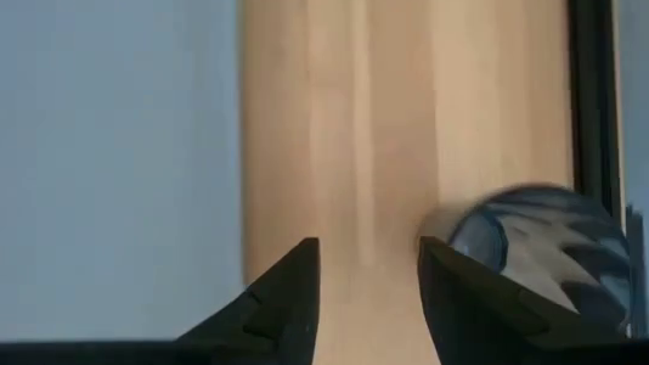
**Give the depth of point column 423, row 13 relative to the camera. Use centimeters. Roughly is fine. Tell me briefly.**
Depth: 29 centimeters.

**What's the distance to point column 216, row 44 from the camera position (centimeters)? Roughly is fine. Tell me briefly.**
It's 29 centimeters away.

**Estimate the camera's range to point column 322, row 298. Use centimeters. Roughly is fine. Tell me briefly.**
I'd estimate 29 centimeters.

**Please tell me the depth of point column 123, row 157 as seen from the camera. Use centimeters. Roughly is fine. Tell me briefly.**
Roughly 29 centimeters from the viewpoint.

